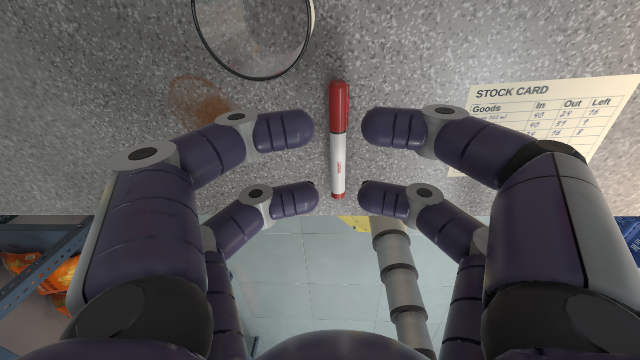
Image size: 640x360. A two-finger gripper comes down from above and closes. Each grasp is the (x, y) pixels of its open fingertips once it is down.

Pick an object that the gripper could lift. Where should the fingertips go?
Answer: [[320, 144], [354, 143]]

